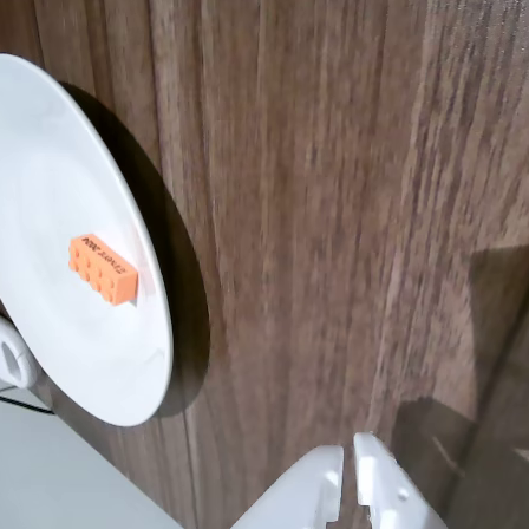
width of the block at pixel (x=104, y=269) in cm?
=> 2.0 cm
How far from the camera would you say the block at pixel (x=104, y=269) is in cm?
=> 19.3 cm
Find the distance between the plate at pixel (x=26, y=142) and the camera. Report lengths in cm.
=> 21.3 cm
How far does the block at pixel (x=104, y=269) extend at its longest in cm?
=> 4.2 cm
